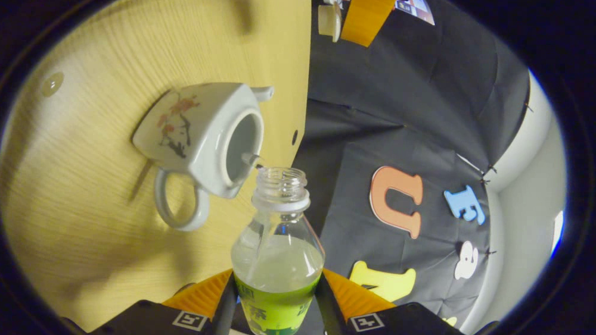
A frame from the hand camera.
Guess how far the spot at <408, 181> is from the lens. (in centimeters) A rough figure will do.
Somewhere near 82 cm.

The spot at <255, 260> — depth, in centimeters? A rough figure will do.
Depth: 9 cm.

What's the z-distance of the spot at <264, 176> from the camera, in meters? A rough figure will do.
Around 0.09 m.

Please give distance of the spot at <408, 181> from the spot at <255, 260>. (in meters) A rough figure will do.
roughly 0.93 m

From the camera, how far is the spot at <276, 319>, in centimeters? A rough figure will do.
About 9 cm.

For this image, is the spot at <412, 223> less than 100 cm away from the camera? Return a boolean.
true

